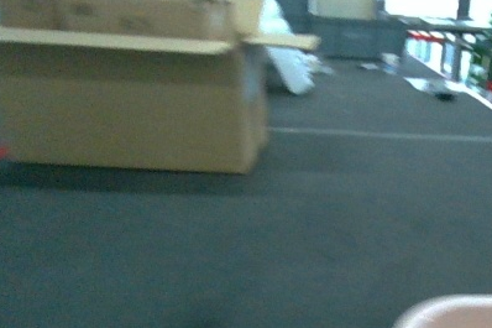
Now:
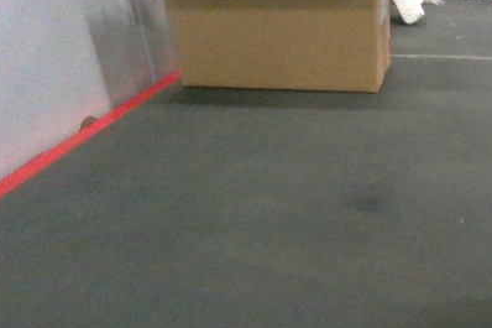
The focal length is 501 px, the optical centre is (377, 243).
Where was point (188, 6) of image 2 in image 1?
[12, 74]
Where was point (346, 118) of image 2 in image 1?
[201, 206]
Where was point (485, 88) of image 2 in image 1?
[363, 169]
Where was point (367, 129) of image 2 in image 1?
[223, 221]
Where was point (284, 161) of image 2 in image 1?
[109, 267]
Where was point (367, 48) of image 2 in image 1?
[230, 127]
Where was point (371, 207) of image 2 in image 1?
out of view
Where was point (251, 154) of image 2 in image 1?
[68, 256]
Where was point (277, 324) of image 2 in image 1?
out of view
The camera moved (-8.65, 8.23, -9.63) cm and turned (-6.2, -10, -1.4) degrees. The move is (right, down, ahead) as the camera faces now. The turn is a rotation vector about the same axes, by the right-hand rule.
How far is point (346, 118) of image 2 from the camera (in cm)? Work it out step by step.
Same point in image 1: (201, 206)
Lens distortion: small
Corrected for the turn = (201, 206) rotated by (6.2, 10, 1.4) degrees = (294, 150)
Disparity in x = 294 - 346 = -52 px
Pixels from centre = 294 - 377 = -83 px
Depth = (focal length × move right - pixels from centre × move ahead) / disparity = (501 × (-8.65) - (-83) × (-9.63)) / (-52) = (-4333.65 - 799.29) / (-52) = -5132.94 / (-52) = 98.7 cm
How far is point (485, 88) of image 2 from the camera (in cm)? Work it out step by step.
Same point in image 1: (363, 169)
Lens distortion: small
Corrected for the turn = (363, 169) rotated by (6.2, 10, 1.4) degrees = (454, 112)
Disparity in x = 454 - 485 = -31 px
Pixels from centre = 454 - 377 = 77 px
Depth = (focal length × move right - pixels from centre × move ahead) / disparity = (501 × (-8.65) - 77 × (-9.63)) / (-31) = (-4333.65 - (-741.51)) / (-31) = -3592.14 / (-31) = 115.9 cm
